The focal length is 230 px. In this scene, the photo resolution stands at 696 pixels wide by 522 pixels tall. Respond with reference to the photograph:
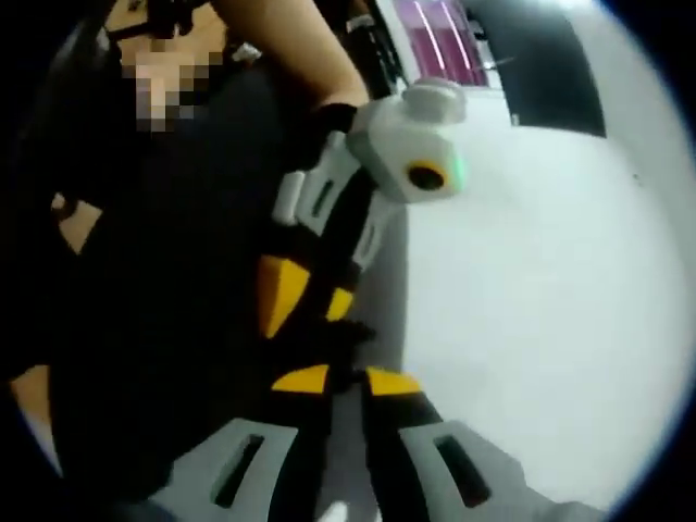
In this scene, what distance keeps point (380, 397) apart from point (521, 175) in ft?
3.540

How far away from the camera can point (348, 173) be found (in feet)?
0.474

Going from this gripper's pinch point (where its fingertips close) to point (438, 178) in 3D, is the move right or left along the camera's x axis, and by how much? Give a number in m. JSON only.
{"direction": "right", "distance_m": 0.045}

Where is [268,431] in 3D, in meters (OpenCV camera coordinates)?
(-0.024, 0.050, 0.052)

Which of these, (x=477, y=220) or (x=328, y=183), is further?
(x=477, y=220)

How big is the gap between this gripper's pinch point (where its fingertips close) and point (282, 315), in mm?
55

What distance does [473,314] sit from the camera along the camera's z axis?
606mm

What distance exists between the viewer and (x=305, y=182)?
123 millimetres

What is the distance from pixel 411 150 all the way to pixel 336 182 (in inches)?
1.99

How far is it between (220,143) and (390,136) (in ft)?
0.328

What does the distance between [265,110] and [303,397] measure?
18.8 cm

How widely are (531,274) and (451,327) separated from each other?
1.065 ft

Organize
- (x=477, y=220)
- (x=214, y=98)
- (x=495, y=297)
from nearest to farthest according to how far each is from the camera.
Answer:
(x=214, y=98)
(x=495, y=297)
(x=477, y=220)

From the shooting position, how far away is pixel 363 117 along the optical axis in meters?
0.126

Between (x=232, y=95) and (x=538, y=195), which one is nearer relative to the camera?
(x=232, y=95)

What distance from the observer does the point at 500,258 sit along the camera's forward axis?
2.110 ft

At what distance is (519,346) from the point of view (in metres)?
0.496

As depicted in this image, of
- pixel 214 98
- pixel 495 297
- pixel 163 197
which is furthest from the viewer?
pixel 495 297

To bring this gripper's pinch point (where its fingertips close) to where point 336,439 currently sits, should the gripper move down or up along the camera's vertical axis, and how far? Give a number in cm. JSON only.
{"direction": "down", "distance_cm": 14.6}

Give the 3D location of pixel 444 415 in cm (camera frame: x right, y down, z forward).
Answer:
(27.0, 43.1, 49.9)

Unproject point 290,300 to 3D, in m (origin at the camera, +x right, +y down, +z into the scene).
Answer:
(-0.032, 0.022, 0.128)

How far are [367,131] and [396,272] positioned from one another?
461 millimetres

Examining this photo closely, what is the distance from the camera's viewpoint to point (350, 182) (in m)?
0.157

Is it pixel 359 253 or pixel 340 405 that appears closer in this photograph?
pixel 359 253

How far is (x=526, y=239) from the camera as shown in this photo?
622 mm

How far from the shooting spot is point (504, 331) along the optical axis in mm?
539

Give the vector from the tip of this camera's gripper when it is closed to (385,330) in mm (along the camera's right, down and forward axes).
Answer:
(62, 75, 300)
